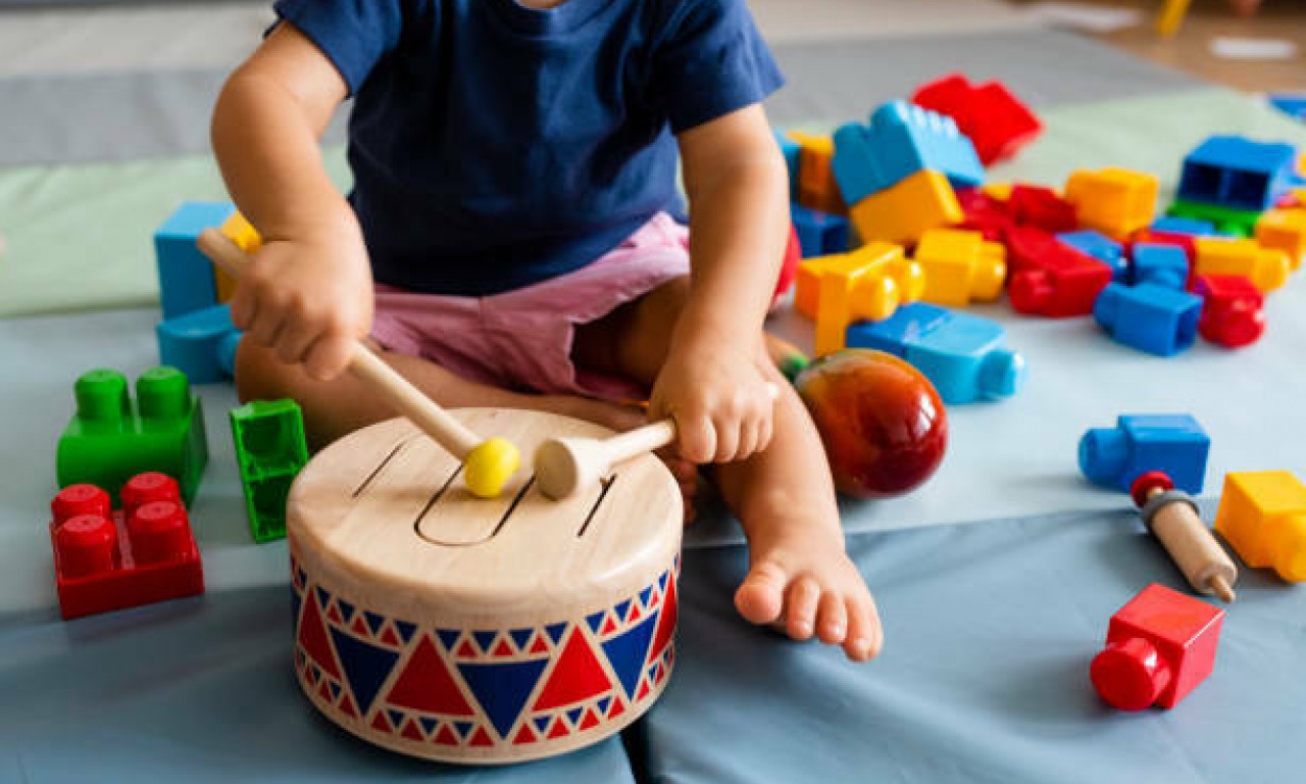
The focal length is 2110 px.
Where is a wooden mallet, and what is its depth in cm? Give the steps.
Location: (402, 396)
Endpoints: (201, 234), (507, 480)
Span in the image = sqrt((507 - 201)**2 + (480 - 234)**2) = 393 px
Real span ~ 16.3 cm
Depth = focal length * real span / span in the image = 2110 * 16.3 / 393 = 87.5 cm
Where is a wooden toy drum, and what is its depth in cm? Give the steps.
Location: (479, 593)
Endpoints: (294, 574), (674, 617)
Span in the image = sqrt((674 - 294)**2 + (617 - 574)**2) = 382 px
Real span ~ 15.3 cm
Depth = focal length * real span / span in the image = 2110 * 15.3 / 382 = 84.5 cm
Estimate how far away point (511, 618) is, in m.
0.822
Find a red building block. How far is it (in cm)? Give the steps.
Location: (122, 546)
Endpoints: (55, 558), (192, 536)
Span in the image = sqrt((192 - 55)**2 + (558 - 536)**2) = 139 px
Real span ~ 6.2 cm
Depth = focal length * real span / span in the image = 2110 * 6.2 / 139 = 94.1 cm
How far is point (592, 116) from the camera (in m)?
1.083
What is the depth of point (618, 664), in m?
0.857
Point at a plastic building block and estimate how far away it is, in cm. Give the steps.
Location: (947, 350)
Endpoints: (853, 325), (1024, 379)
Span in the image = sqrt((1024 - 853)**2 + (379 - 325)**2) = 179 px
Real span ~ 10.1 cm
Depth = focal length * real span / span in the image = 2110 * 10.1 / 179 = 119.1 cm
